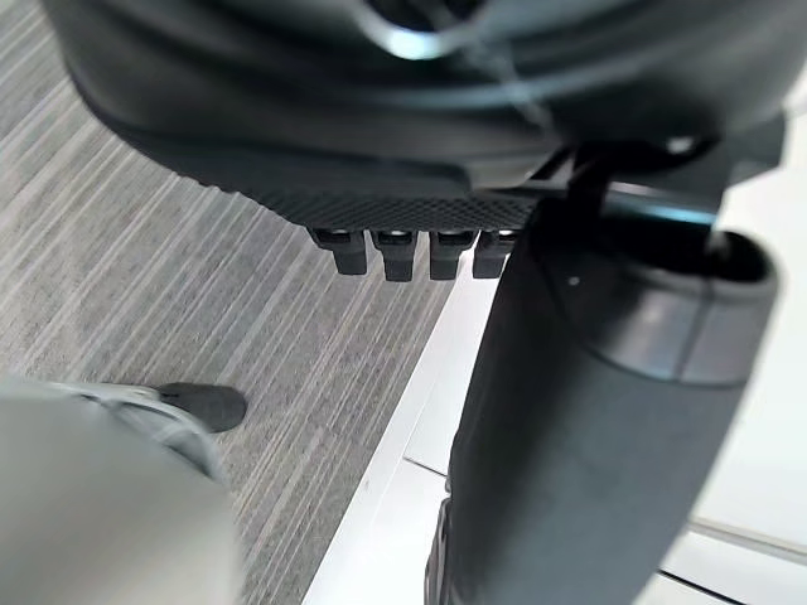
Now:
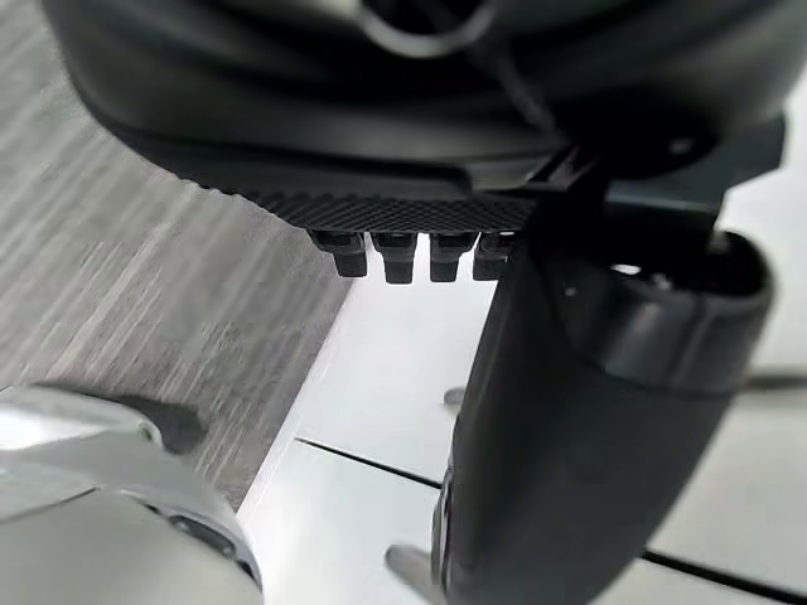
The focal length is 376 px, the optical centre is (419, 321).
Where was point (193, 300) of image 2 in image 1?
[316, 329]
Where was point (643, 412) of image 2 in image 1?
on the gripper
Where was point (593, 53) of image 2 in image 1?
on the gripper
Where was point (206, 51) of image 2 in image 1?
on the gripper
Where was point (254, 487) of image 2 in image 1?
[361, 494]
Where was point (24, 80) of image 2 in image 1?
hidden
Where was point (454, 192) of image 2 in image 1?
on the gripper
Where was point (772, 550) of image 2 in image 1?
out of view
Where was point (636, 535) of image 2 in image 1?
on the gripper
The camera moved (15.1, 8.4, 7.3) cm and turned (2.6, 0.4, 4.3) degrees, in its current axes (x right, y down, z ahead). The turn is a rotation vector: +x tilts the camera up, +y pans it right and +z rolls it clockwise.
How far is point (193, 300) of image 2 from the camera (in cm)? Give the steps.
In image 1: (316, 329)
Lens distortion: small
Without the rotation = (316, 329) rotated by (-2.6, -0.4, -4.3) degrees = (314, 354)
Disparity in x = 314 - 193 = 121 px
Pixels from centre = 314 - 419 = -105 px
Depth = (focal length × move right - pixels from centre × move ahead) / disparity = (376 × 15.1 - (-105) × 7.3) / 121 = (5677.6 - (-766.5)) / 121 = 6444.1 / 121 = 53.3 cm
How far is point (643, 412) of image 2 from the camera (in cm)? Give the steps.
In image 1: it moves with the camera, so can't triangulate
Depth by eye ≈ 4.5 cm
